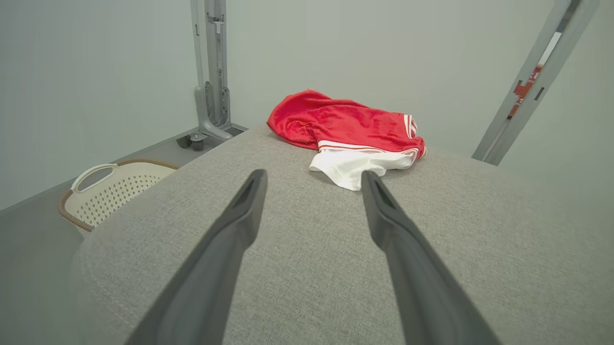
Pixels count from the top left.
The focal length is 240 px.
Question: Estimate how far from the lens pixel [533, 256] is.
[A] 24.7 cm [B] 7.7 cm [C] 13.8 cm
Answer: [A]

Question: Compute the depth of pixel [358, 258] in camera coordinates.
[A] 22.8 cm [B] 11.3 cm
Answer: [A]

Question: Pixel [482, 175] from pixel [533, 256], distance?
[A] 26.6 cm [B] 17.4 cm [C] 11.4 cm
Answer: [B]

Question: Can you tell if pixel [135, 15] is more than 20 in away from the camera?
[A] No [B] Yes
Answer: [B]

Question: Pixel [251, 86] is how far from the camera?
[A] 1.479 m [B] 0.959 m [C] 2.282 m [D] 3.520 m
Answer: [B]

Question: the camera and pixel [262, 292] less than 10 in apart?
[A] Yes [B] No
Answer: [A]

